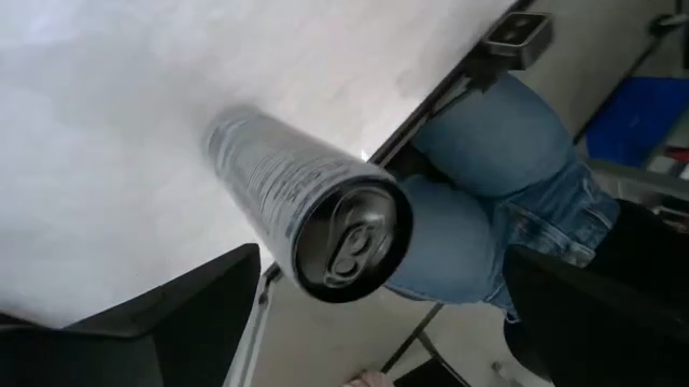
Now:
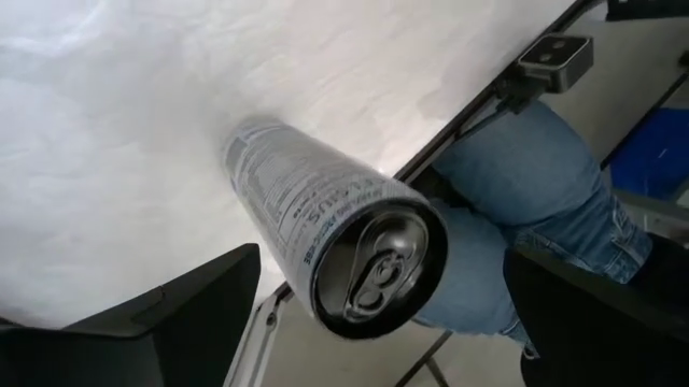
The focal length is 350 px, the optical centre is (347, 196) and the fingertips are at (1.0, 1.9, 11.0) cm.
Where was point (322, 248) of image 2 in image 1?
[299, 224]
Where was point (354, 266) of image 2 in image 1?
[330, 238]
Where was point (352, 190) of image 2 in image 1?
[324, 171]
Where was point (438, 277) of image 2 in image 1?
[406, 244]
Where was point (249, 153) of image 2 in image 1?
[230, 142]
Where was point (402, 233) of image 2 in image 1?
[371, 207]
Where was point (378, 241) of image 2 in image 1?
[349, 215]
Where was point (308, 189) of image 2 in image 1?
[285, 173]
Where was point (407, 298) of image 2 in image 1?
[380, 264]
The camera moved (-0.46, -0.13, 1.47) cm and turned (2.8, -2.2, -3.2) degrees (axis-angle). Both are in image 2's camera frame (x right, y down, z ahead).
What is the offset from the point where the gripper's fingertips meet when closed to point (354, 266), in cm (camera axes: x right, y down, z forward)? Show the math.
Same point in image 1: (330, 238)
Lens distortion: small
Without the rotation = (330, 238) rotated by (-2.8, 2.2, 3.2) degrees = (341, 255)
Parallax in x = 341 - 354 = -13 px
Pixels from centre = 341 - 347 = -6 px
Depth = (focal length * move right - pixels from centre * move ahead) / parallax = (350 * (-0.46) - (-6) * 1.47) / (-13) = (-161 - (-8.82)) / (-13) = -152.18 / (-13) = 11.7 cm
Right of the camera = (x - centre x) * depth / focal length = (354 - 347) * 11.7 / 350 = 0.2 cm
Down from the camera = (y - centre y) * depth / focal length = (266 - 196) * 11.7 / 350 = 2.3 cm
Offset = (right, down, depth) - fingertips = (0.2, 2.3, 11.7) - (1.0, 1.9, 11.0) = (-0.8, 0.4, 0.7) cm
Is that point where the fingertips would close? maybe
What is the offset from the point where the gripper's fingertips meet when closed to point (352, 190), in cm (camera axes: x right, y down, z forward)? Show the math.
Same point in image 1: (324, 171)
Lens distortion: small
Without the rotation = (324, 171) rotated by (-2.8, 2.2, 3.2) degrees = (338, 187)
Parallax in x = 338 - 352 = -14 px
Pixels from centre = 338 - 347 = -9 px
Depth = (focal length * move right - pixels from centre * move ahead) / parallax = (350 * (-0.46) - (-9) * 1.47) / (-14) = (-161 - (-13.23)) / (-14) = -147.77 / (-14) = 10.6 cm
Right of the camera = (x - centre x) * depth / focal length = (352 - 347) * 10.6 / 350 = 0.2 cm
Down from the camera = (y - centre y) * depth / focal length = (190 - 196) * 10.6 / 350 = -0.2 cm
Offset = (right, down, depth) - fingertips = (0.2, -0.2, 10.6) - (1.0, 1.9, 11.0) = (-0.8, -2.1, -0.4) cm
Is that point where the fingertips would close? no
